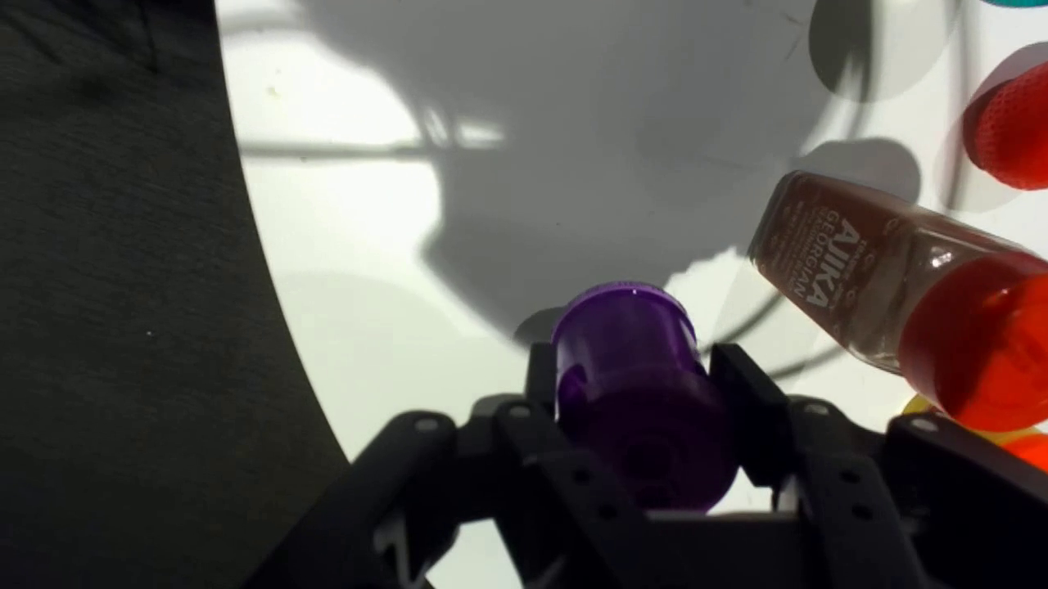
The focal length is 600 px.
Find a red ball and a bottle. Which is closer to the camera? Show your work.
Red ball: at (1009, 154), depth ≈ 21.1 cm
Bottle: at (922, 291), depth ≈ 15.4 cm
Comparison: 15.4 < 21.1
Closer: bottle
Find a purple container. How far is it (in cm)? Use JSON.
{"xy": [642, 411], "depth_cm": 13.7}
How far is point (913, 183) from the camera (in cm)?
23.7
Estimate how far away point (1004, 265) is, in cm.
14.5
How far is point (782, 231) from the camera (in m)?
0.223
